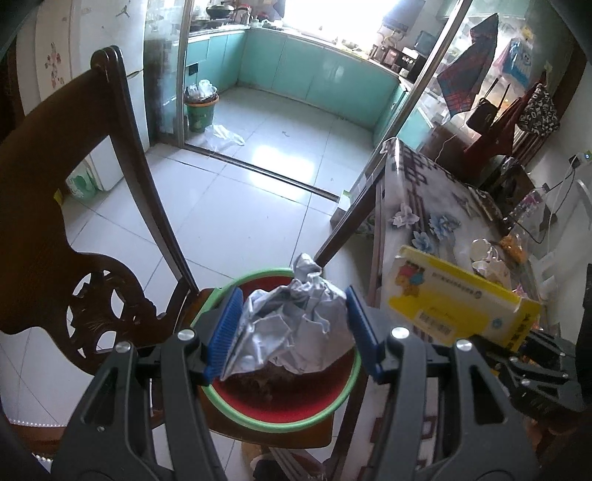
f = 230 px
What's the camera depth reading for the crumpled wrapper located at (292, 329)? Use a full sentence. The photo places the crumpled wrapper located at (292, 329) at a depth of 4.0 in.
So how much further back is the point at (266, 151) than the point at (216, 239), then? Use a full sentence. From the camera, the point at (266, 151) is more distant than the point at (216, 239) by 19.3 in.
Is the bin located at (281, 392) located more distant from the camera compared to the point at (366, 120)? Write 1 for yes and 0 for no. 0
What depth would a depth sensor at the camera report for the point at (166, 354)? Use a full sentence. Judging by eye, the point at (166, 354) is 2.4 in from the camera.
